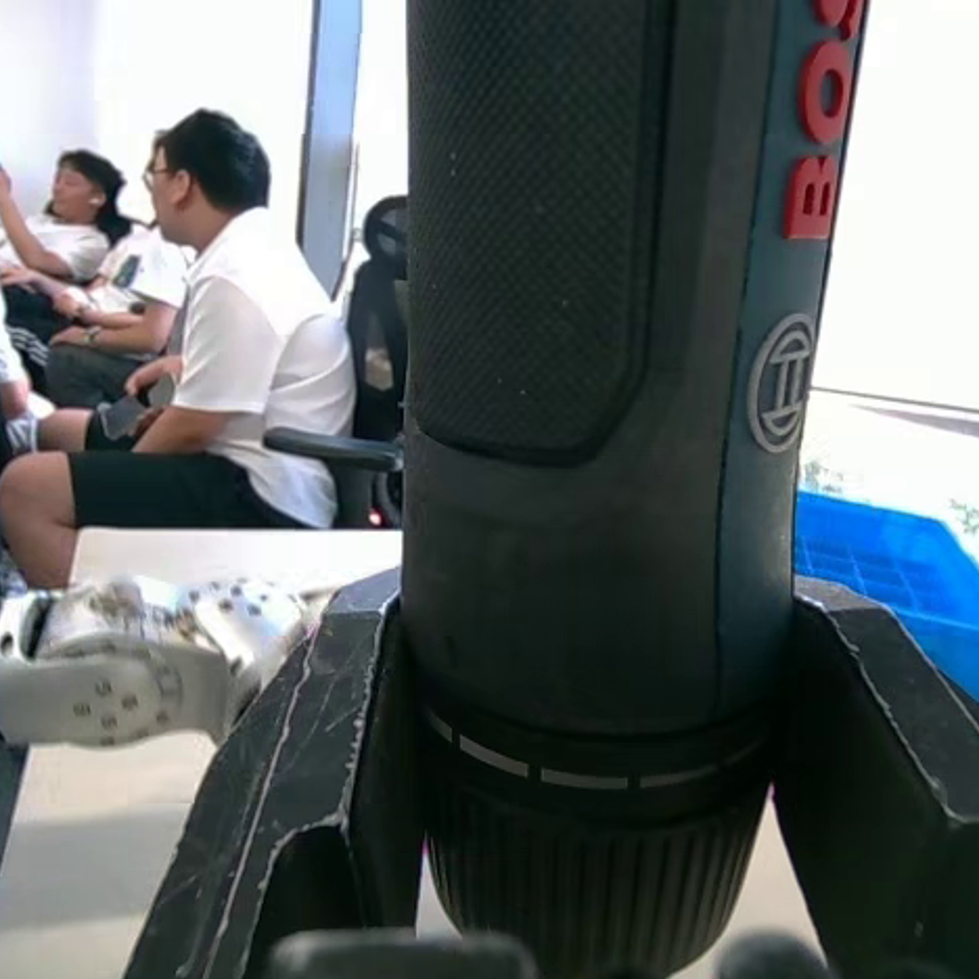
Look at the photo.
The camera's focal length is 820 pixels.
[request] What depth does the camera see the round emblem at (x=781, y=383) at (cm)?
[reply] Somewhere near 6.4 centimeters.
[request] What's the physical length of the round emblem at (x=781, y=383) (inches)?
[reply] I make the round emblem at (x=781, y=383) about 0.4 inches.
